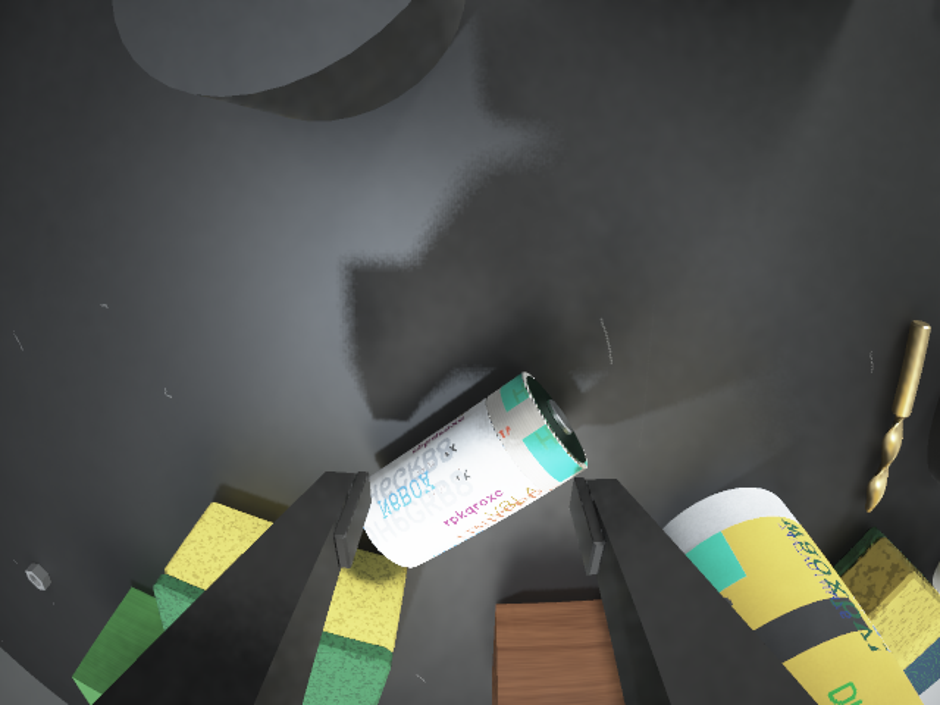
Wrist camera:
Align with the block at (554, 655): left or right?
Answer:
right
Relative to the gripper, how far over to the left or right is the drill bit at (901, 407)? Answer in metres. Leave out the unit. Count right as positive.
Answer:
0.140
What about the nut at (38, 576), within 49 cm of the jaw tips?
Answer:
Yes
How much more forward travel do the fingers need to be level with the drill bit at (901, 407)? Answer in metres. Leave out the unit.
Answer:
0.021
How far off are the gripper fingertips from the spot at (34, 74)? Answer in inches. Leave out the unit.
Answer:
6.9
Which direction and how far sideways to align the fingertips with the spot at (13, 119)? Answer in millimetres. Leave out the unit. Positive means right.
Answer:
-145
